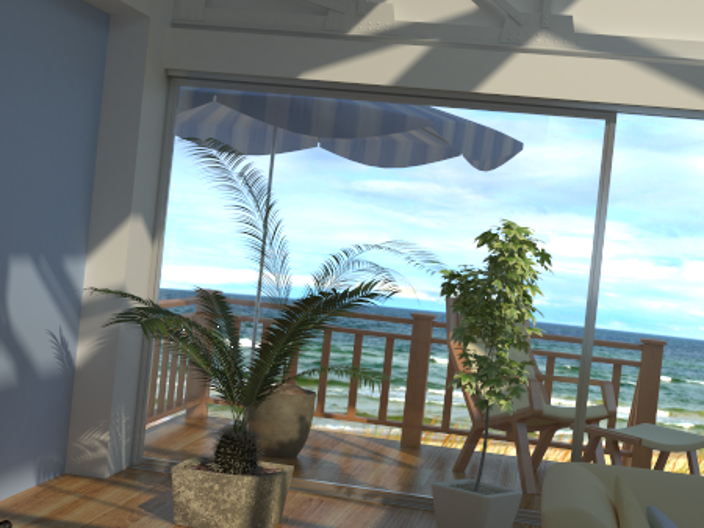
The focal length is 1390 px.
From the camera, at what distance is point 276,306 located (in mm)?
6869

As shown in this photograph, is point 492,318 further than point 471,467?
No

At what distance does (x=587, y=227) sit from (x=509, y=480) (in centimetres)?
126

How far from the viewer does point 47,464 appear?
20.8 ft

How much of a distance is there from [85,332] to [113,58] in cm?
131

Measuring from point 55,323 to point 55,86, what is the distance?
1085mm

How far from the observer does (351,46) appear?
21.9 ft

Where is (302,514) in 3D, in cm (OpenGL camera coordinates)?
(-22, -112, -625)

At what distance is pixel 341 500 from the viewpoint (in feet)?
21.9

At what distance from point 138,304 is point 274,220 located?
0.79 meters

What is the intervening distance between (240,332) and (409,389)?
882 millimetres

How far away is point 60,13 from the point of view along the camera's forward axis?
5919 millimetres

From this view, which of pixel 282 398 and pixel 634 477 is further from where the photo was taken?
pixel 282 398

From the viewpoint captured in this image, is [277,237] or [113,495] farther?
[277,237]

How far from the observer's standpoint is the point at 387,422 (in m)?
6.79

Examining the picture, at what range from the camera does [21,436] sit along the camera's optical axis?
19.7ft

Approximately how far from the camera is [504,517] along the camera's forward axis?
6051mm

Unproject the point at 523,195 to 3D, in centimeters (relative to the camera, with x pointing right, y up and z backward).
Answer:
(82, 33, -668)

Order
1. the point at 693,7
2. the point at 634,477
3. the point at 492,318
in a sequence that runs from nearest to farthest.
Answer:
the point at 634,477 → the point at 492,318 → the point at 693,7

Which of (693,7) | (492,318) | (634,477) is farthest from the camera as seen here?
(693,7)

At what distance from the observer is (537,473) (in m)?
6.68

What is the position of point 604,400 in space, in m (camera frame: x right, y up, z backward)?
(1.40, -0.75, -7.80)

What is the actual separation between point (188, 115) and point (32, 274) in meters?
1.40
